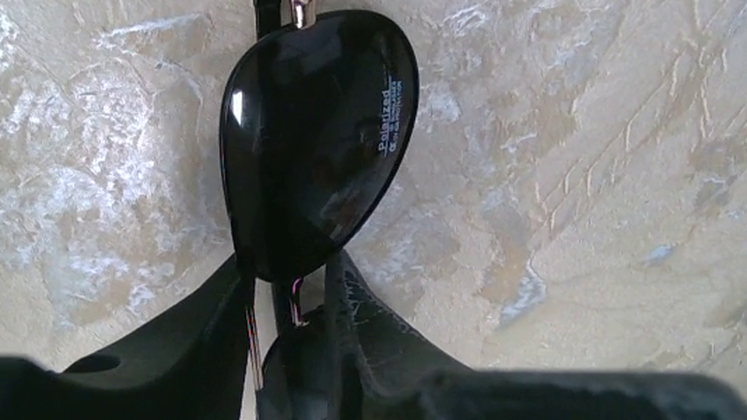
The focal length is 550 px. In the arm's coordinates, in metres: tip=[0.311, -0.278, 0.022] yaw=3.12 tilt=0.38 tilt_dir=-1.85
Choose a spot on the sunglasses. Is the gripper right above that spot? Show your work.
Sunglasses: at (315, 156)
Going straight down, the gripper lands at: (291, 261)
Offset right in the image ≈ 0.005 m
Offset up in the image ≈ 0.037 m
Image right, in the arm's axes = (cos(yaw), sin(yaw)) = (cos(3.12), sin(3.12)) = (-1.000, 0.022)
Image up, in the arm's axes = (-sin(yaw), cos(yaw)) = (-0.022, -1.000)
Move = offset right * image right + offset up * image up = 0.005 * (-1.000, 0.022) + 0.037 * (-0.022, -1.000) = (-0.006, -0.037) m
New position = tip + move = (0.311, -0.278) + (-0.006, -0.037) = (0.305, -0.315) m
Distance to move = sqrt((-0.006)^2 + (-0.037)^2) = 0.037 m
Lined up (within 0.02 m)? 0.037 >= 0.02, so no
